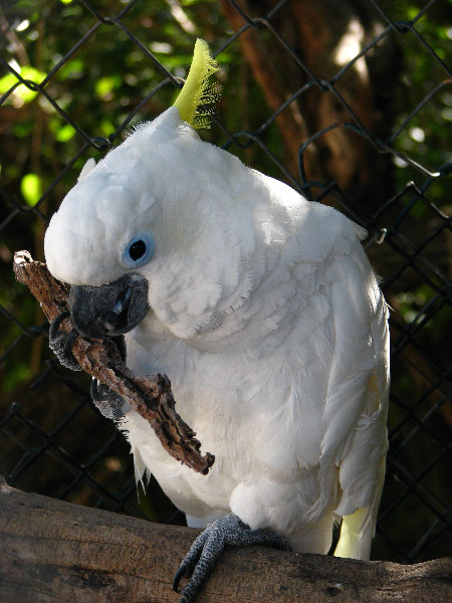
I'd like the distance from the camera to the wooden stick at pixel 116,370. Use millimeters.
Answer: About 793 mm.
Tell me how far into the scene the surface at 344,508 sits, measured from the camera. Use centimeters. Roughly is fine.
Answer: About 94 cm.
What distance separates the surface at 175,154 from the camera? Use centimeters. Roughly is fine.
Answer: About 82 cm.
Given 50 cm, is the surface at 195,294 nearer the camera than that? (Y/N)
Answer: N.
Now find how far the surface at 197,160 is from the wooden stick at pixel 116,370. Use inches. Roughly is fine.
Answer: About 7 in.
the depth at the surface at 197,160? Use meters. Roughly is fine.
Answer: About 0.82 m.
